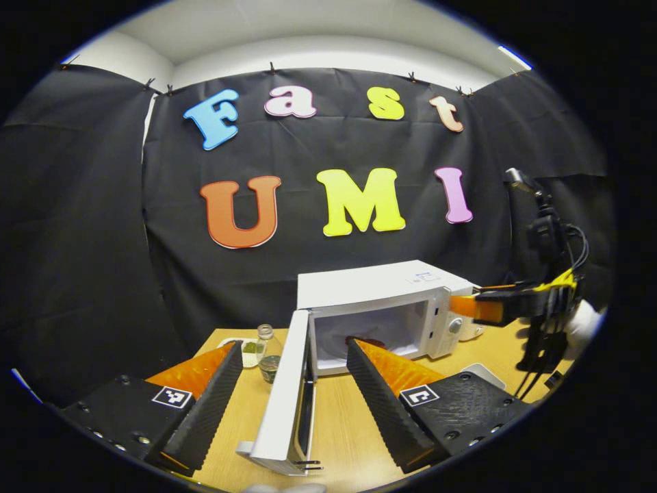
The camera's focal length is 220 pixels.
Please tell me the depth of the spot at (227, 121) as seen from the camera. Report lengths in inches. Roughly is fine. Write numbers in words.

twenty-eight inches

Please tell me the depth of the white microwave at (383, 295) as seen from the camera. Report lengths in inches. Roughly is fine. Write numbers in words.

sixteen inches

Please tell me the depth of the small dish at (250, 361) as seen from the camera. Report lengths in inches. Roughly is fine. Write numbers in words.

twenty inches

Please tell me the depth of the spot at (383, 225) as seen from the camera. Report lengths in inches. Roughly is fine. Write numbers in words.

thirty-four inches

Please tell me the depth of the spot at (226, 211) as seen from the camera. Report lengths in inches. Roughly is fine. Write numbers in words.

twenty-nine inches

